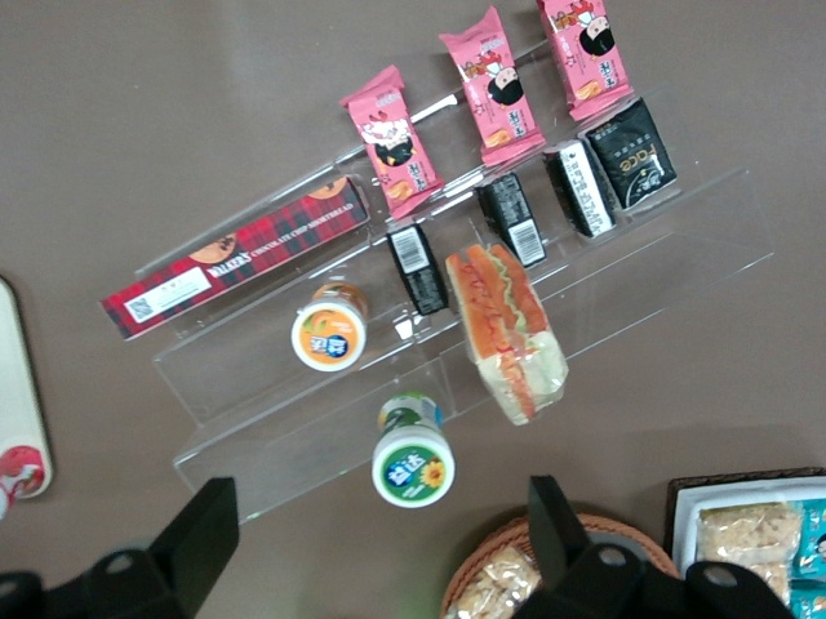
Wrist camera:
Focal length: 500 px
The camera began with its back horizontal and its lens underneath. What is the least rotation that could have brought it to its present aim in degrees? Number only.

14

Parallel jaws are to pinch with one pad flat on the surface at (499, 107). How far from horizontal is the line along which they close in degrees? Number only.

87

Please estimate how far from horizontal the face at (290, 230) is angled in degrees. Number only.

4

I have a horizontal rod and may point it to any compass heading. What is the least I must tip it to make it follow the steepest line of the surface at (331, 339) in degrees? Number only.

3

